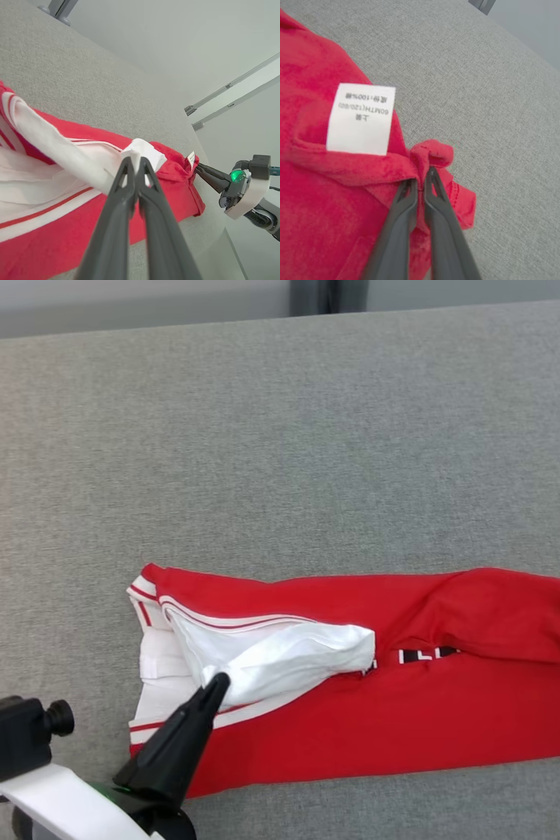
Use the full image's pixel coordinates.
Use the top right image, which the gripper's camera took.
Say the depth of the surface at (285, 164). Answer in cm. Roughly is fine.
The camera sees the surface at (285, 164) at a depth of 10 cm.
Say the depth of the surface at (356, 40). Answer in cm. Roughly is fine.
The camera sees the surface at (356, 40) at a depth of 17 cm.
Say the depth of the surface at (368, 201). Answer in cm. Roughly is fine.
The camera sees the surface at (368, 201) at a depth of 11 cm.
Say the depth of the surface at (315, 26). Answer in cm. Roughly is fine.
The camera sees the surface at (315, 26) at a depth of 16 cm.
